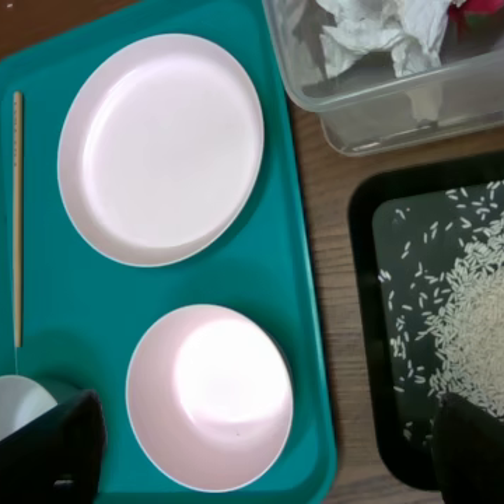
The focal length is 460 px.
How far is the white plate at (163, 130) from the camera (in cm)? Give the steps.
True size: about 18.3 cm
Opposite edges: (161, 35), (161, 265)
Apparent size = 265 - 35 = 230 px
Depth = focal length * true size / apparent size = 460 * 18.3 / 230 = 36.6 cm
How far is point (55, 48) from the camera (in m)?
0.413
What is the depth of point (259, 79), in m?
0.353
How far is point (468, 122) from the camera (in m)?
0.287
